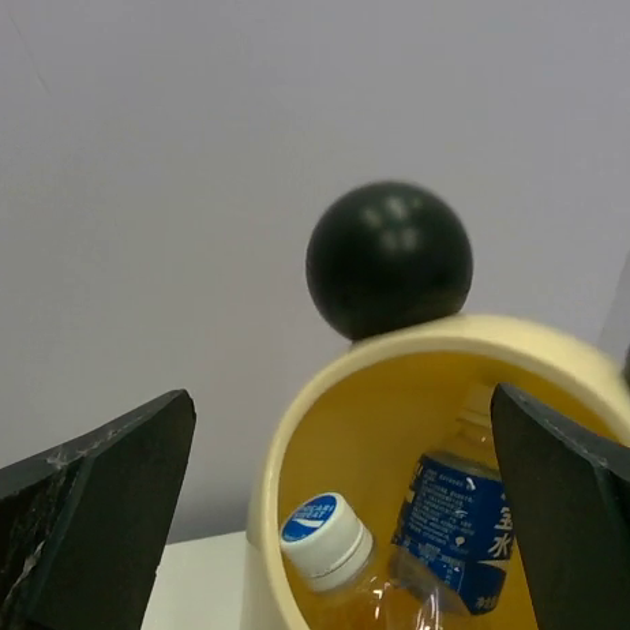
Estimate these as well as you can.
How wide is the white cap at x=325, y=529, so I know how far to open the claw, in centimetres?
2.7 centimetres
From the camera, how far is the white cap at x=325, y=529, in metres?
0.188 metres
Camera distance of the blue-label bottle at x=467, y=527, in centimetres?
25.4 centimetres
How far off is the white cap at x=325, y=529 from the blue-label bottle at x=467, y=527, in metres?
0.094 metres
